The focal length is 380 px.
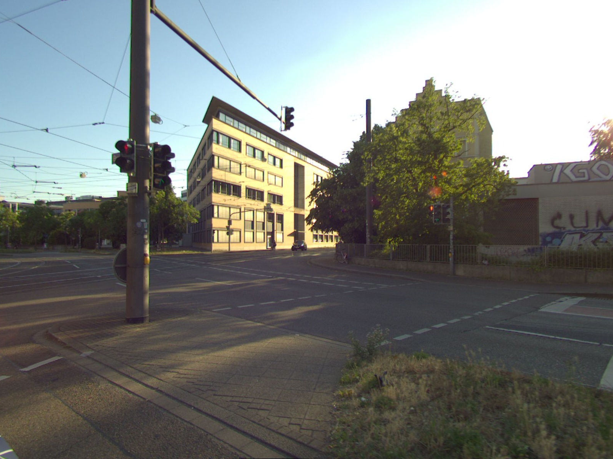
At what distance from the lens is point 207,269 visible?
22882 mm

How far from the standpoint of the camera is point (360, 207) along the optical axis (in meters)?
27.0

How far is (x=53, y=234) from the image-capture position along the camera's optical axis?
61.0 meters

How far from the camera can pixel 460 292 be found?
513 inches

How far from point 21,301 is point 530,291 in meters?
16.2

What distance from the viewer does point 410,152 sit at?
74.4 feet

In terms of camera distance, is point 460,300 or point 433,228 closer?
point 460,300

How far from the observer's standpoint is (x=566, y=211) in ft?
80.2

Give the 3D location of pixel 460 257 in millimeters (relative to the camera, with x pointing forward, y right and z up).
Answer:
(18101, 7002, -1247)

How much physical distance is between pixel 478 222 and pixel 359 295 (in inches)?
689

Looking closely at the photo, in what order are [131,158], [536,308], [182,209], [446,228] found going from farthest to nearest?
1. [182,209]
2. [446,228]
3. [536,308]
4. [131,158]

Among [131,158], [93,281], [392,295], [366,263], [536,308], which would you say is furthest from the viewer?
[366,263]

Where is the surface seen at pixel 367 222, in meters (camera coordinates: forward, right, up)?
(24.90, 3.89, 0.46)

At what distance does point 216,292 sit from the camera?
11964 millimetres

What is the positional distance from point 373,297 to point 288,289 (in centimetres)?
304

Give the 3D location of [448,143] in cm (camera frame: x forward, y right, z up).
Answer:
(1865, 667, 396)

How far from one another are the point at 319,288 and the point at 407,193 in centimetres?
851

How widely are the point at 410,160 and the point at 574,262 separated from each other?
8.28 metres

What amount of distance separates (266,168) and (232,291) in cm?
5843

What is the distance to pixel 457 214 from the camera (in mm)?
19817

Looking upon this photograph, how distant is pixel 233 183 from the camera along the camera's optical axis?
58.7m

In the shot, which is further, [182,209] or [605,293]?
[182,209]

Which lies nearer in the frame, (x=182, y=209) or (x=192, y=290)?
(x=192, y=290)
